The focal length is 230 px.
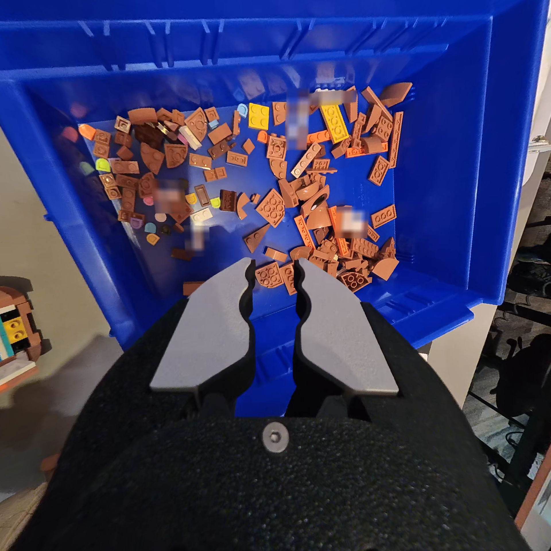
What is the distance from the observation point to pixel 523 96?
0.150 meters

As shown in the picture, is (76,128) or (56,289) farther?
(56,289)

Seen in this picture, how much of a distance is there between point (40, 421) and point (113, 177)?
0.206 metres

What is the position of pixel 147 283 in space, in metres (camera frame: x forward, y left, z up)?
(0.188, 0.104, -0.006)

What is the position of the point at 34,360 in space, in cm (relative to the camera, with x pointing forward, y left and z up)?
(16.8, 17.5, -6.1)

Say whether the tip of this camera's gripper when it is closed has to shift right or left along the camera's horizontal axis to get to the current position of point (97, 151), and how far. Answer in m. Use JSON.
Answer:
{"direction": "left", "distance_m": 0.118}

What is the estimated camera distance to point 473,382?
2.072 metres

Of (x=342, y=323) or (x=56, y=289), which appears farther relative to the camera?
(x=56, y=289)

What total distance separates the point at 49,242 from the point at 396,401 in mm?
223

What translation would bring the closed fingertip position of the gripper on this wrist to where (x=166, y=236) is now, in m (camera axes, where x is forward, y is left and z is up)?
(0.040, 0.087, 0.023)

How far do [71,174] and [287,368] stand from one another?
0.178m

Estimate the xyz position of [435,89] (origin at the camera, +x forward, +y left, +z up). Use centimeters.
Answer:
(18.9, -13.1, 15.2)

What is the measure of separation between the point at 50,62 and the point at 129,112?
49 millimetres

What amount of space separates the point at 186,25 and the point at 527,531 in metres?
2.352

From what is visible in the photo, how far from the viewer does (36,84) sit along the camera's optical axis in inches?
4.30

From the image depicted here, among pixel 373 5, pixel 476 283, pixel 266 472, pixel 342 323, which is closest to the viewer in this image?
pixel 266 472

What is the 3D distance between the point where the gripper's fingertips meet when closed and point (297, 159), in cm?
11.4

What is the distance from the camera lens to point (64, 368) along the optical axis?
18.5cm

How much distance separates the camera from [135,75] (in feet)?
0.393

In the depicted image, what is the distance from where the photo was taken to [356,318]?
0.087 metres

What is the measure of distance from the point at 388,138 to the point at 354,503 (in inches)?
11.03

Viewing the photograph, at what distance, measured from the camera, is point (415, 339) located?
0.177m

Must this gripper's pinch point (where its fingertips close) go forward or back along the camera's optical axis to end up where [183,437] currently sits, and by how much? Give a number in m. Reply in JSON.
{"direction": "back", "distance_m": 0.095}

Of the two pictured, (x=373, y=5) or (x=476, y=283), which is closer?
(x=373, y=5)

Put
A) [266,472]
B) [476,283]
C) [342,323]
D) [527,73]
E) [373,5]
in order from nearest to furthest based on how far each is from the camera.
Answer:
1. [266,472]
2. [342,323]
3. [373,5]
4. [527,73]
5. [476,283]

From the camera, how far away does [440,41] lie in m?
0.165

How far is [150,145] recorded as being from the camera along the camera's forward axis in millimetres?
164
